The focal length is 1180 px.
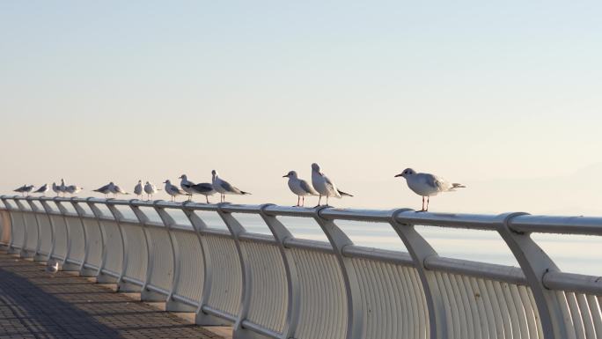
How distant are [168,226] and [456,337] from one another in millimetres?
7946

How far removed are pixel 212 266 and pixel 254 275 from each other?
5.26ft

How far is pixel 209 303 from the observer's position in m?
12.9

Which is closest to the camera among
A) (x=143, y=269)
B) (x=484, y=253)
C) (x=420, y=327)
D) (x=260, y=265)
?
(x=420, y=327)

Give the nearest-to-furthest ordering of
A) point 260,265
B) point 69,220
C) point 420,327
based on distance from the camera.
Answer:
point 420,327 → point 260,265 → point 69,220

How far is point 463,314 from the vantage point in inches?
275

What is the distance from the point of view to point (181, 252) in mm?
14352

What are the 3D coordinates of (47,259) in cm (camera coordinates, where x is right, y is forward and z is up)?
(-507, 2366, -180)

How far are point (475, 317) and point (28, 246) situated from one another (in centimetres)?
2081

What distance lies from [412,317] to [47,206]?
16.9 meters

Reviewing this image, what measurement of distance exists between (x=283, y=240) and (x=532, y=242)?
4708mm

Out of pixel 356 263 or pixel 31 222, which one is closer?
pixel 356 263

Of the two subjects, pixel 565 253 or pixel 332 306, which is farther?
pixel 565 253

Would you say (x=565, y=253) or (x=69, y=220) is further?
(x=565, y=253)

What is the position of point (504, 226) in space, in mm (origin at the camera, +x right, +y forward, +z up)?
(978, 5668, -275)

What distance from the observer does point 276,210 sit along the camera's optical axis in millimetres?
9828

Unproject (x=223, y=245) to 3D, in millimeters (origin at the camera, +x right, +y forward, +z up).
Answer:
(-815, 12492, -801)

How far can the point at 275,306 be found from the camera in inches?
425

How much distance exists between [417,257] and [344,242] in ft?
5.27

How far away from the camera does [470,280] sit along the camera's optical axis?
685 cm

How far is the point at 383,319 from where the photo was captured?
8.31 m

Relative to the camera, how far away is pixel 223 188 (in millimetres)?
20969

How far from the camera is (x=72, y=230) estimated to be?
21.8 metres
